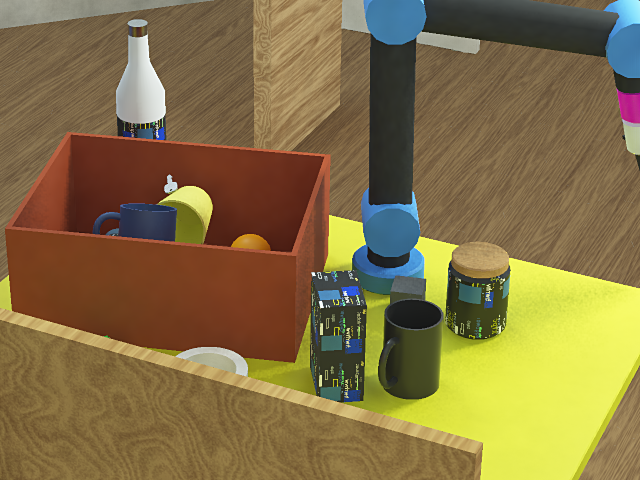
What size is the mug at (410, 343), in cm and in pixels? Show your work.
True span ~ 13.2 cm
Edge pixels: (407, 398), (413, 299)
Span in the image = sqrt((413 - 407)**2 + (398 - 299)**2) = 99 px
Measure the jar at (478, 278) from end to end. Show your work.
True span ~ 13.6 cm
Edge pixels: (474, 339), (481, 242)
Span in the image = sqrt((481 - 474)**2 + (339 - 242)**2) = 97 px
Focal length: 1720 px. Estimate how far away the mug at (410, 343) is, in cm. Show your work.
Depth = focal length * true span / span in the image = 1720 * 13.2 / 99 = 229.3 cm
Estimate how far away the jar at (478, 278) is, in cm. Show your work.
Depth = focal length * true span / span in the image = 1720 * 13.6 / 97 = 241.2 cm
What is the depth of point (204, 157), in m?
2.561
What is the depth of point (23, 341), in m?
1.828
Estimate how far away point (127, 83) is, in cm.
264.3
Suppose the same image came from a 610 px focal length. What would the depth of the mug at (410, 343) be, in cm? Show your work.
Depth = focal length * true span / span in the image = 610 * 13.2 / 99 = 81.3 cm
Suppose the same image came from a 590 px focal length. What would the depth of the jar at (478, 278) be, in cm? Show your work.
Depth = focal length * true span / span in the image = 590 * 13.6 / 97 = 82.7 cm
